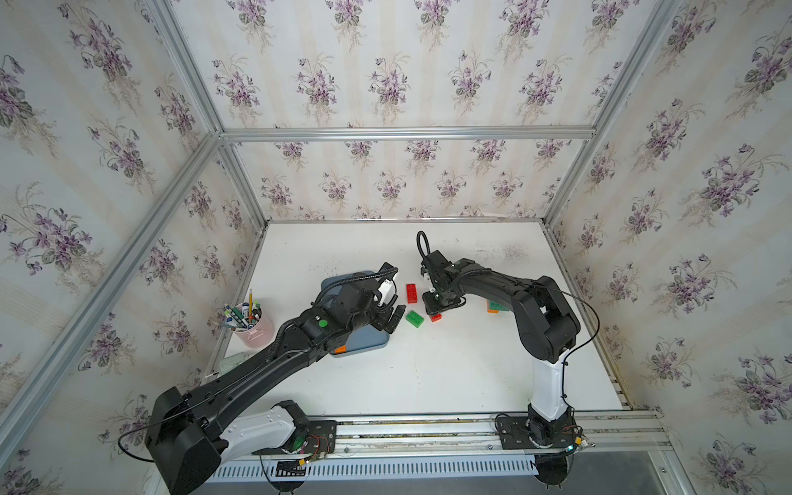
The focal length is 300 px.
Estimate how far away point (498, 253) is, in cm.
113.9
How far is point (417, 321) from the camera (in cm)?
93.6
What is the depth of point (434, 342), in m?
0.92
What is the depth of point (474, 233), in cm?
127.2
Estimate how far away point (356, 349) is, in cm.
86.1
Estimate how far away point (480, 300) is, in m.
1.00
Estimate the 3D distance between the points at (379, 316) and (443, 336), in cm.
32.5
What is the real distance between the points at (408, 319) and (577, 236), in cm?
70.4
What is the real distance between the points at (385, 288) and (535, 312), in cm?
31.0
